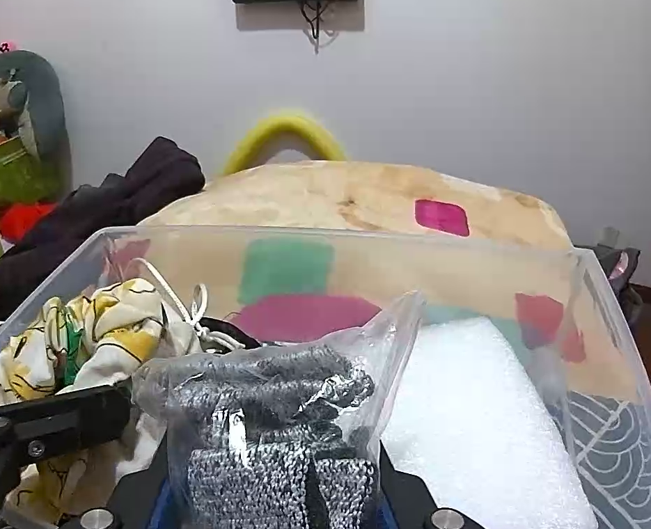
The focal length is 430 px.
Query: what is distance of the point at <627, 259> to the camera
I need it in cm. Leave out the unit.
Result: 124.2
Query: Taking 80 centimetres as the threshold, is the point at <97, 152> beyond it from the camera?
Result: Yes
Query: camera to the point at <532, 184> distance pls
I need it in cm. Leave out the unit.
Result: 143.2
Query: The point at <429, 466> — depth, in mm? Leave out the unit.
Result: 113
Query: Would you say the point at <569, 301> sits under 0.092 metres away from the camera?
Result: No
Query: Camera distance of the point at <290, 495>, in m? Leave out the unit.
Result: 0.077
